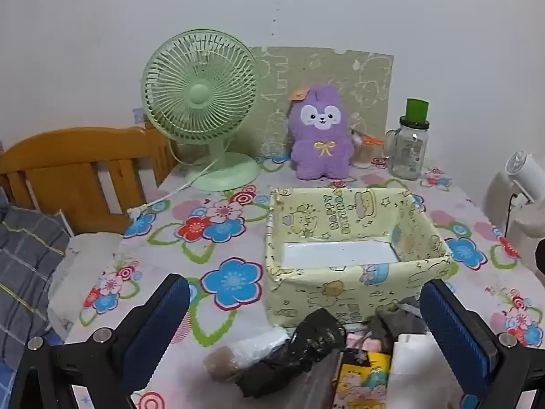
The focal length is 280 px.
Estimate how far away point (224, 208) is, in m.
0.506
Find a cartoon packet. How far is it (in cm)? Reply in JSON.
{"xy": [361, 383], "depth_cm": 20.5}
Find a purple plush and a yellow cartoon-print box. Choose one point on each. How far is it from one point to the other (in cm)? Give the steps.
Purple plush: pixel (323, 149), depth ≈ 58.7 cm
Yellow cartoon-print box: pixel (321, 214), depth ≈ 38.4 cm
Offset across the image ≈ 12.8 cm
Depth offset = 58.7 − 38.4 = 20.3 cm
Distance = √(offset across the image² + depth offset²) = √(12.8² + 20.3²) = 24.0 cm
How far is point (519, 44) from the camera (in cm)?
57.0
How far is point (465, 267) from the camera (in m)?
0.373
